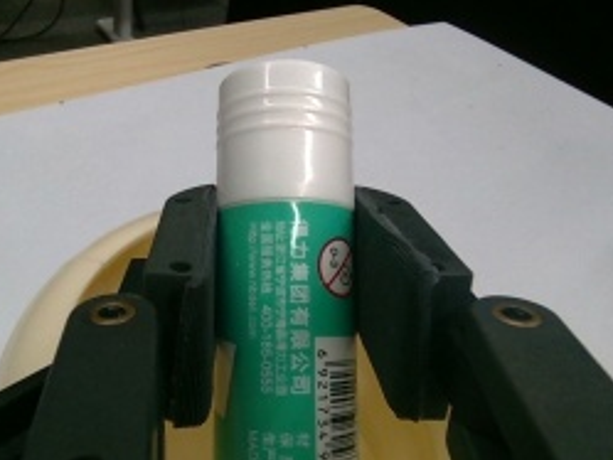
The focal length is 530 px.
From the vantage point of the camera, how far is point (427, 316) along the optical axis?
82mm

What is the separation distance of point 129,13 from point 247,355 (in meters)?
1.715

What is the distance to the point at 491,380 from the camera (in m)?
0.069

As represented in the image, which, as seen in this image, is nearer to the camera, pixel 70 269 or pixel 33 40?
pixel 70 269

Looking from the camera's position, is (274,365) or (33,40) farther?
(33,40)

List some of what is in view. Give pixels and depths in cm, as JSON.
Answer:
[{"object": "glue stick", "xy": [284, 303], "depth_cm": 9.3}]

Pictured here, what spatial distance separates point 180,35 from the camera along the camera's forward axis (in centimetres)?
42.5

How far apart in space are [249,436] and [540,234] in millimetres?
250

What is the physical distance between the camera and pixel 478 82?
43.3 cm

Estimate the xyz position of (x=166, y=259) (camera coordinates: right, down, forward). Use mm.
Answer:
(-22, 5, 81)

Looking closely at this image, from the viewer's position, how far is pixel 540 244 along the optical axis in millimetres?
291

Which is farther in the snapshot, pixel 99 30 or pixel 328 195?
pixel 99 30

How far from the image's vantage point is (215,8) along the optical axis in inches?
76.92

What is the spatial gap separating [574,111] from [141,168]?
34.1cm

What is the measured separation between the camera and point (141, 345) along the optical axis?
0.066m

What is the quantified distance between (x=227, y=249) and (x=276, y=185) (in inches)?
0.58

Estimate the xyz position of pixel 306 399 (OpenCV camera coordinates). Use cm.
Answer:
(0.0, 2.9, 9.1)

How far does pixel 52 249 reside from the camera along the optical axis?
21.7 cm
